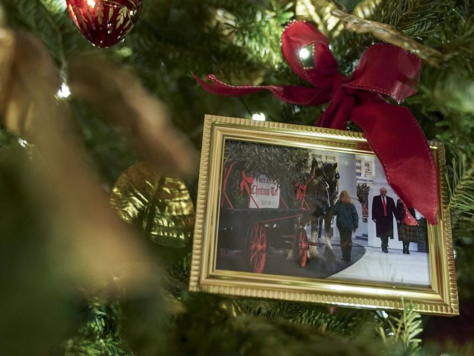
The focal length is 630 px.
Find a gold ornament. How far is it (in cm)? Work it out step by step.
Position in the image: (155, 204)
Edges: (120, 175), (190, 235)
Apparent size = √((190 - 120)² + (235 - 175)²) = 92 px
True size ≈ 5.1 cm
Depth = focal length × true size / apparent size = 630 × 5.1 / 92 = 34.9 cm
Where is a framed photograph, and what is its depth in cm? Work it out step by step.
Position in the image: (315, 222)
Edges: (199, 180), (455, 277)
Apparent size = √((455 - 199)² + (277 - 180)²) = 274 px
True size ≈ 13.8 cm
Depth = focal length × true size / apparent size = 630 × 13.8 / 274 = 31.7 cm
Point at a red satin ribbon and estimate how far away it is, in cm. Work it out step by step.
Position in the image: (361, 107)
Edges: (281, 41), (436, 176)
Apparent size = √((436 - 281)² + (176 - 41)²) = 206 px
True size ≈ 10.9 cm
Depth = focal length × true size / apparent size = 630 × 10.9 / 206 = 33.3 cm
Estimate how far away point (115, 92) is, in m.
0.397
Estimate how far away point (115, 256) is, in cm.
32.6
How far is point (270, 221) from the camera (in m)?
0.312
